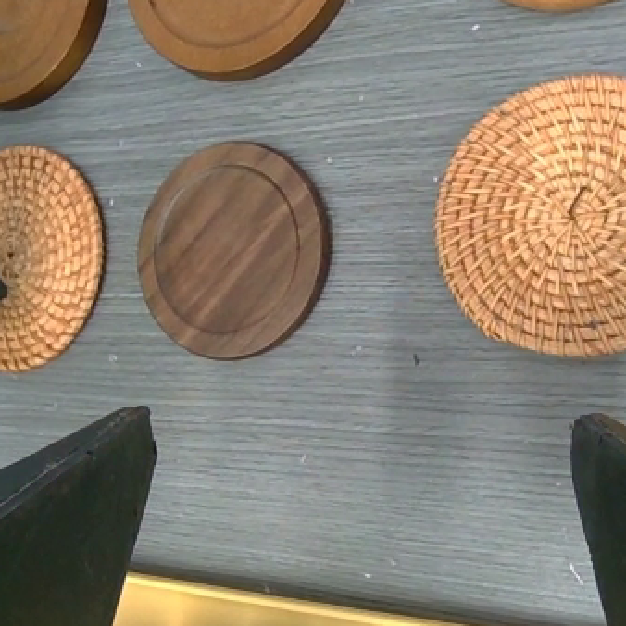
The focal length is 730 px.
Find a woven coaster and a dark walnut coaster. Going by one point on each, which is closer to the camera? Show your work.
Woven coaster: pixel (588, 197), depth ≈ 24.7 cm
Dark walnut coaster: pixel (234, 252), depth ≈ 29.7 cm
Comparison: 24.7 < 29.7
Closer to the camera: woven coaster
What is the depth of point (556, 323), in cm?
24.9
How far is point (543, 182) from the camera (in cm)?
25.3
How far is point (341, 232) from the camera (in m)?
0.29
